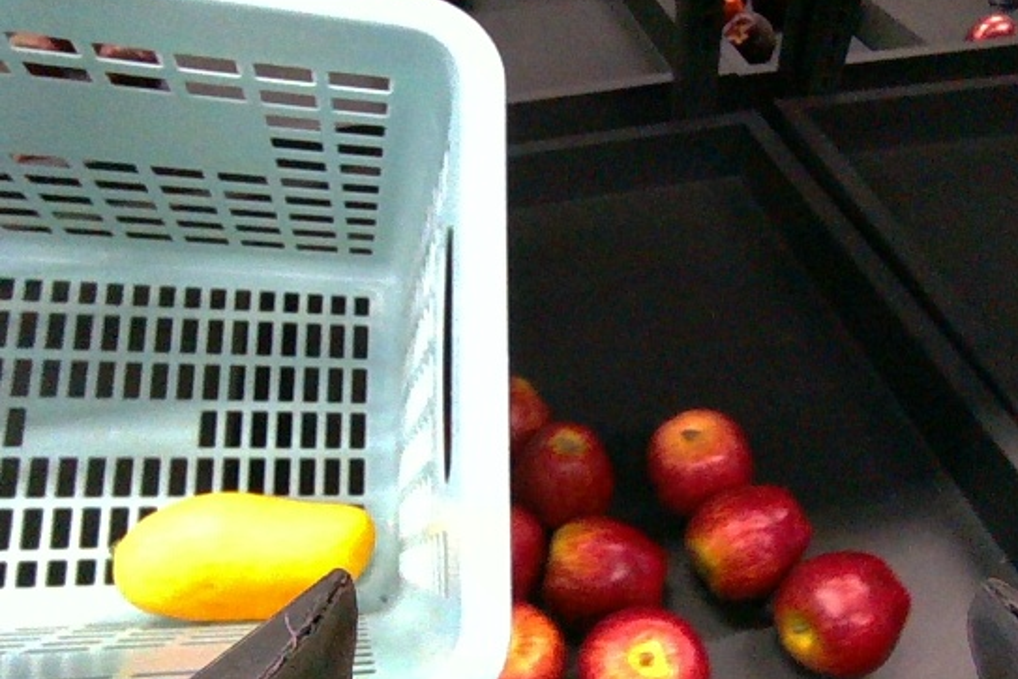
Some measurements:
* **width (the yellow mango) (m):** 0.060
